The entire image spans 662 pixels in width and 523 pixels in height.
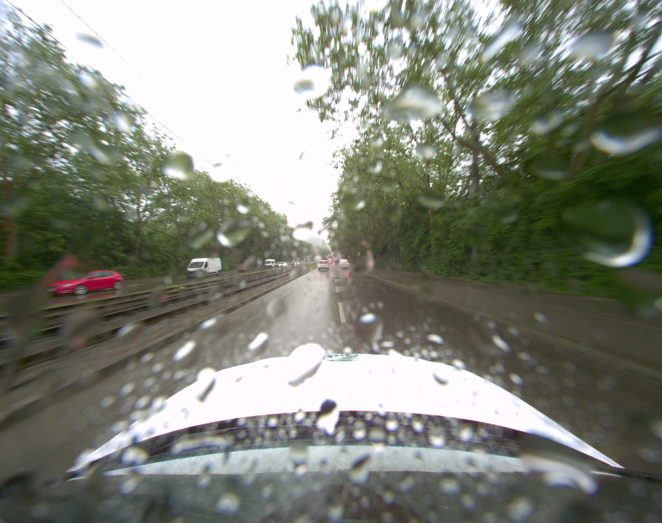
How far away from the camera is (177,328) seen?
5.22m

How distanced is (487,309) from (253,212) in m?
49.2

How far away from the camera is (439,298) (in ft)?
29.3

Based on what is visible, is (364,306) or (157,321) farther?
(364,306)

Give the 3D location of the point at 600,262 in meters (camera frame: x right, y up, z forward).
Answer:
(8.01, -0.08, 7.49)

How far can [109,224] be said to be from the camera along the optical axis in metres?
23.2

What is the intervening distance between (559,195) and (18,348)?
1367cm

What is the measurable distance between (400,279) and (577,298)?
10.4 metres

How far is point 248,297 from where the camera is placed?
32.2 ft

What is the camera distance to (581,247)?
909cm

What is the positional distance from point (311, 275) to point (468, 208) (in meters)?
16.2

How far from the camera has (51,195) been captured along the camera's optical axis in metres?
23.4

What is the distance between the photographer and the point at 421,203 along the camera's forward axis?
23.3 metres

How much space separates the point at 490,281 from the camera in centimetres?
1221

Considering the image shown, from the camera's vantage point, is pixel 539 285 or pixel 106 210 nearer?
pixel 539 285

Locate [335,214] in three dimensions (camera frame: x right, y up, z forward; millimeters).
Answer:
(83, 9333, 52022)

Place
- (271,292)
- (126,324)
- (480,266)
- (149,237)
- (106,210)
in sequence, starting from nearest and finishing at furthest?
(126,324), (271,292), (480,266), (106,210), (149,237)

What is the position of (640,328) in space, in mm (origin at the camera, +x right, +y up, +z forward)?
(5609, -1236, 4550)

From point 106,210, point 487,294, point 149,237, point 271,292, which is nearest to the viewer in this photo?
point 487,294

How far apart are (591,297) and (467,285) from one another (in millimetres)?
4659

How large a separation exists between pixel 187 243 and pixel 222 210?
963cm

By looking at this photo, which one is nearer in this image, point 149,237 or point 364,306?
point 364,306

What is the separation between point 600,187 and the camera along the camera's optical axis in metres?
7.73
